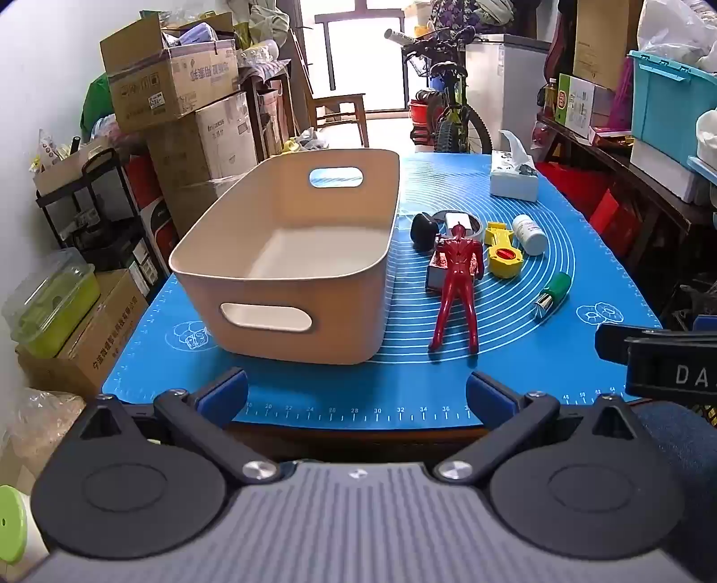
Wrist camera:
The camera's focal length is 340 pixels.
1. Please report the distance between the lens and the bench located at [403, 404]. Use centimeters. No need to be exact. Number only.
28
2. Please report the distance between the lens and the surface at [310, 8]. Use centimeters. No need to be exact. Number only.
207
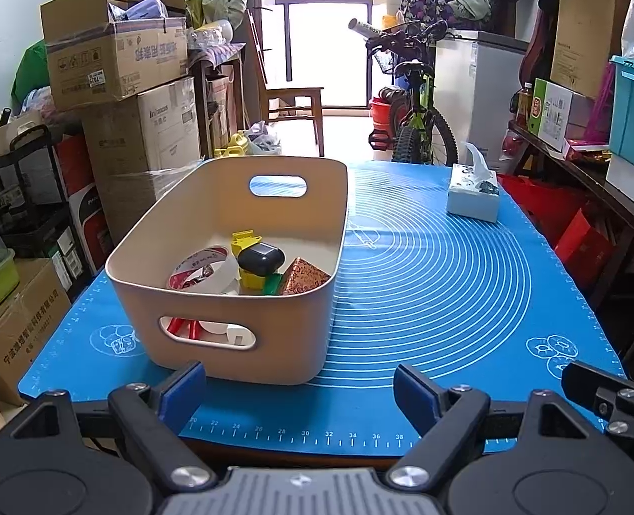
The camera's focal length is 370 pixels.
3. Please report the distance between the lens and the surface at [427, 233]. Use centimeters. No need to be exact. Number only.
56
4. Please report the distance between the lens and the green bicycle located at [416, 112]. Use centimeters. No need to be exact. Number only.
117
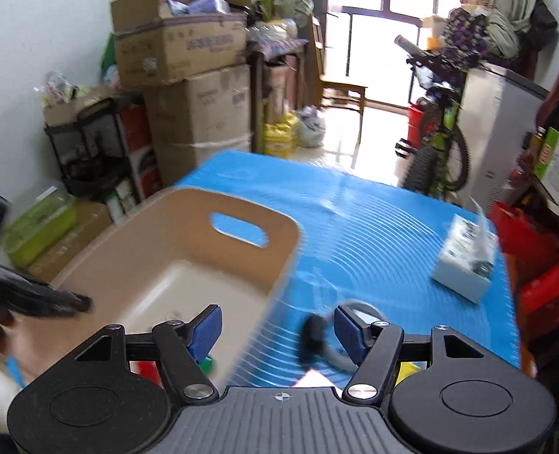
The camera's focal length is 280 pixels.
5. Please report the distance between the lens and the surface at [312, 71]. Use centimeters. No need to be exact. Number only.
174
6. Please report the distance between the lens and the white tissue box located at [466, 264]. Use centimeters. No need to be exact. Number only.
33
